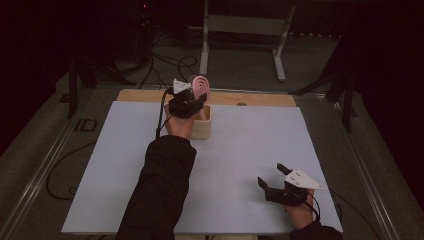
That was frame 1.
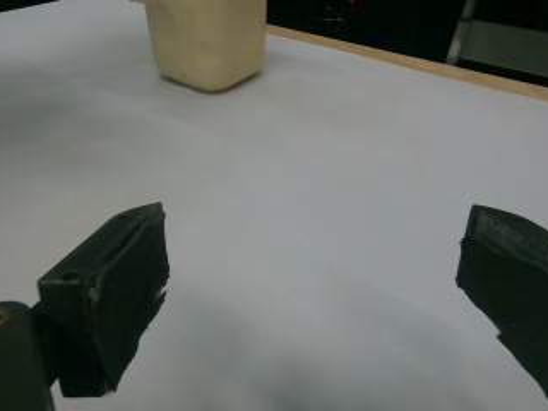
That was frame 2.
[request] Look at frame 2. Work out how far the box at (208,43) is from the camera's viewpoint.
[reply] 0.292 m
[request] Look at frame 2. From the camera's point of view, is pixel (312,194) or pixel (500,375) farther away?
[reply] pixel (312,194)
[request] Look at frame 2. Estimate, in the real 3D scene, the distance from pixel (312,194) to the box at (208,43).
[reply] 0.157 m
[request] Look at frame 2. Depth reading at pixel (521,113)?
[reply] 0.317 m
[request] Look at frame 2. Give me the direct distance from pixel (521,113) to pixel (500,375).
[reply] 0.257 m
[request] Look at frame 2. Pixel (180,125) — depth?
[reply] 0.284 m
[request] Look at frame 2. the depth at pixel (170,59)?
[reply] 0.320 m
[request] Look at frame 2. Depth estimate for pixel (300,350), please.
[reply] 0.151 m
